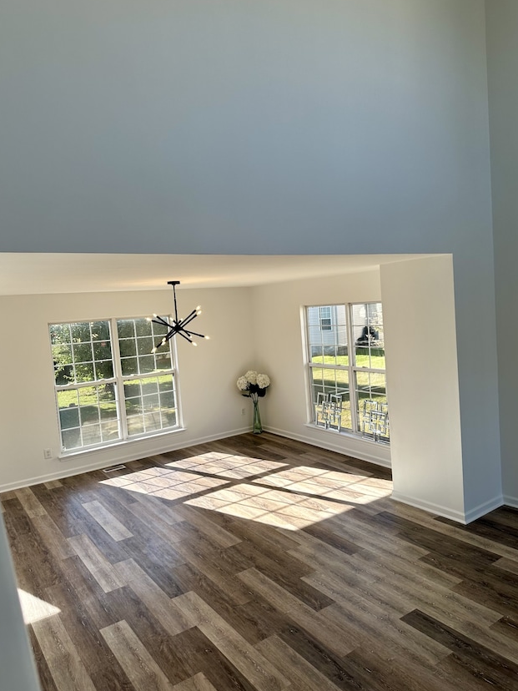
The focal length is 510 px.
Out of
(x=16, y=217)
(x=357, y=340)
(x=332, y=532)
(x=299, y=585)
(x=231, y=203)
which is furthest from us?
(x=357, y=340)

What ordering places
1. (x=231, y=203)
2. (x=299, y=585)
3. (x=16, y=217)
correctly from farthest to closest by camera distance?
(x=299, y=585) > (x=231, y=203) > (x=16, y=217)

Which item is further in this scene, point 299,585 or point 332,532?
point 332,532

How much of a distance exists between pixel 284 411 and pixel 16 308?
390 centimetres

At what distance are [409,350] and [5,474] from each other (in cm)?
493

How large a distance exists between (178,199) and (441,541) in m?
3.45

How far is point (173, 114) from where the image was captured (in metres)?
2.83

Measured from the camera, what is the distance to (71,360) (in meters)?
6.64

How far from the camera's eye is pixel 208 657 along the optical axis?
311 cm

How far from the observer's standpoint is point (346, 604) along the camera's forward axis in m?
3.52

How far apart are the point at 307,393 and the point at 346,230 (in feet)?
12.8

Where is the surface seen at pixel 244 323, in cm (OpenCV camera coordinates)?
(-22, -35, 803)

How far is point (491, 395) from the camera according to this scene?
15.5 ft

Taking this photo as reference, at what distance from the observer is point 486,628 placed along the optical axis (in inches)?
125

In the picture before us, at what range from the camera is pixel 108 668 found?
3.07m

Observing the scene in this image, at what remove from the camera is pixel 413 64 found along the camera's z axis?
13.1 feet

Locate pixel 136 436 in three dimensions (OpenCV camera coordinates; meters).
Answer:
(-1.72, 1.27, 7.18)

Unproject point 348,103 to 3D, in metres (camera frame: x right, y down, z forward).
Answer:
(0.63, -1.70, 3.57)

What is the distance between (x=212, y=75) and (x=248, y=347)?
5.40 m

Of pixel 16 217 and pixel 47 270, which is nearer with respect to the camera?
pixel 16 217

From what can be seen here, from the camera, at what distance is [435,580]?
373 cm

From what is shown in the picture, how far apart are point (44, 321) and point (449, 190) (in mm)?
4833
